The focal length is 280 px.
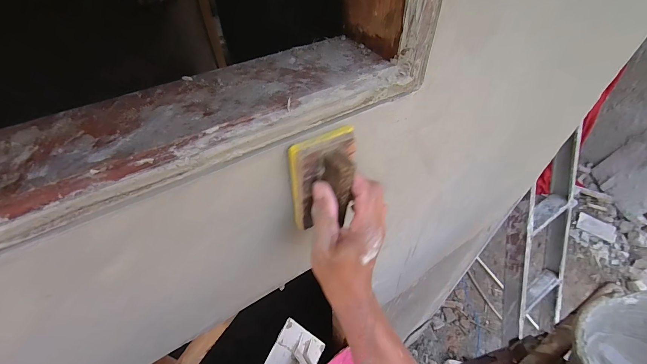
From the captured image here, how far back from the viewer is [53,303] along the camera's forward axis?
0.21m

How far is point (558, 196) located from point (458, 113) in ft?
3.72

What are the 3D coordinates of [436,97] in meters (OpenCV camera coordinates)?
(0.131, -0.098, 0.330)

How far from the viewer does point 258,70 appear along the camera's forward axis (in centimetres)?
27.6

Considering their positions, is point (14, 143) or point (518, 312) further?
point (518, 312)

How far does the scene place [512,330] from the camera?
4.059ft

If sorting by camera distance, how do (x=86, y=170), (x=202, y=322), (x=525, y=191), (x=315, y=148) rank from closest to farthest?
(x=86, y=170), (x=315, y=148), (x=202, y=322), (x=525, y=191)

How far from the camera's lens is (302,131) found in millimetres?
252

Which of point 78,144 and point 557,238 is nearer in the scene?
point 78,144

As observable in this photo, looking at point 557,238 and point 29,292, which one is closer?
point 29,292

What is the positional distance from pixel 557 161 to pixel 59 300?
4.908 feet

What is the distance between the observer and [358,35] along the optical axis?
0.31 m

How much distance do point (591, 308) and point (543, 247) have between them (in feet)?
3.03

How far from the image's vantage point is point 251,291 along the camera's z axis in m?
0.36

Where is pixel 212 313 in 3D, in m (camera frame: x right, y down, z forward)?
(-0.137, 0.161, 0.347)

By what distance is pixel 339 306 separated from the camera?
0.885ft

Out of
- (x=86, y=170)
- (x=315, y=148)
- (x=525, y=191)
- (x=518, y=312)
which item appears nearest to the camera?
(x=86, y=170)

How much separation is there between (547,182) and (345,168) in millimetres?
1342

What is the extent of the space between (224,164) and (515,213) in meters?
1.15

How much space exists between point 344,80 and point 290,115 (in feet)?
0.21

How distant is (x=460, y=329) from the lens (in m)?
2.18

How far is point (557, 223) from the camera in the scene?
4.102ft

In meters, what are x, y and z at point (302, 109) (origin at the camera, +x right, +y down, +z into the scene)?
(-0.018, -0.063, 0.243)
